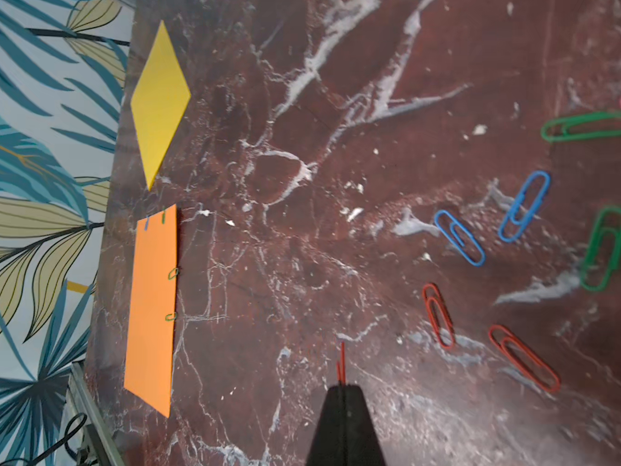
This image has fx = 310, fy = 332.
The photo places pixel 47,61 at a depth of 63.3cm.
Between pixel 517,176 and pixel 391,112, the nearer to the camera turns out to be pixel 517,176.
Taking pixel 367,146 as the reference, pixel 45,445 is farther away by 51.2cm.
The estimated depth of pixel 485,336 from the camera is 12.5cm.
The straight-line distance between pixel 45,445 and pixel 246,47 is 83.0cm.
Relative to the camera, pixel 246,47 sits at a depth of 29.6cm.
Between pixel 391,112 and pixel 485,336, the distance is 11.7cm.
